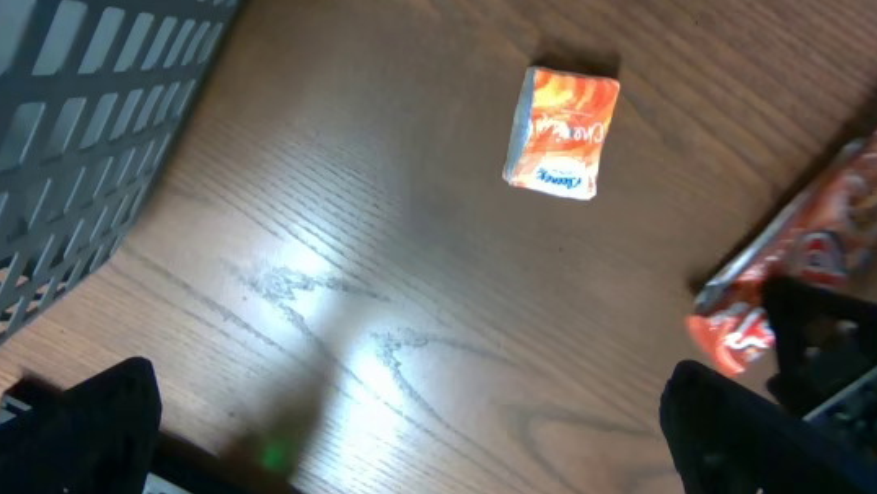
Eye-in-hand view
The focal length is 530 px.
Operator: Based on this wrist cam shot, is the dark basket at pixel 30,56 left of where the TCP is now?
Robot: yes
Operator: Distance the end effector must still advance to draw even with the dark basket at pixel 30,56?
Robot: 0.094 m
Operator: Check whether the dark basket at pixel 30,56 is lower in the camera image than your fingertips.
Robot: no
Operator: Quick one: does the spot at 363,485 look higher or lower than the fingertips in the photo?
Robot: lower
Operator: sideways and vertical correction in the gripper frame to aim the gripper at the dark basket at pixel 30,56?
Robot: 0.115 m to the left, then 0.042 m up
